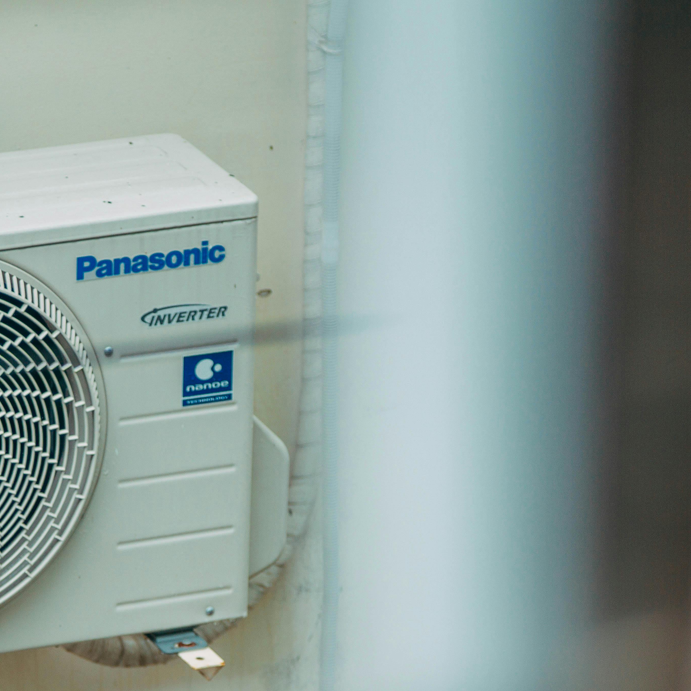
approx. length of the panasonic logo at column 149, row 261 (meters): 0.19
